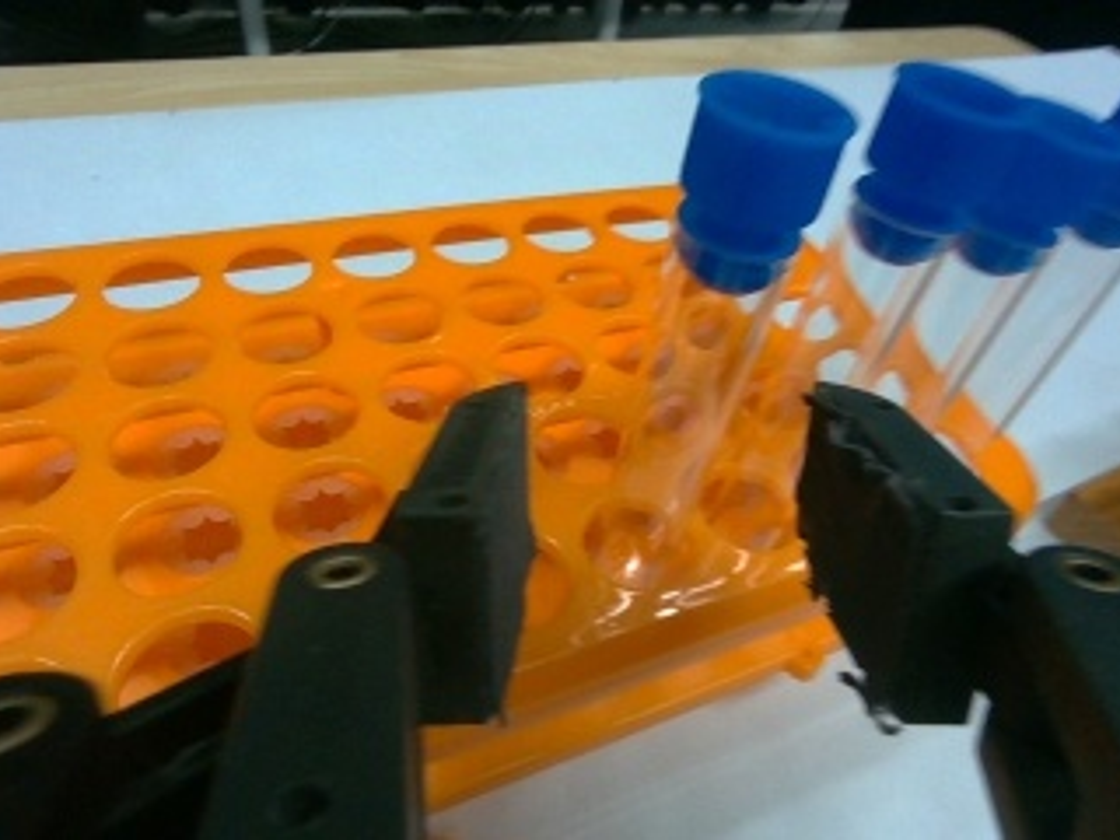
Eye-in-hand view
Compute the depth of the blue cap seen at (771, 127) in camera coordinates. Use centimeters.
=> 7.1 centimeters
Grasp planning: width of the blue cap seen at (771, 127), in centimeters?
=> 1.4 centimeters
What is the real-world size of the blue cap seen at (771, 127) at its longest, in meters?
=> 0.021 meters
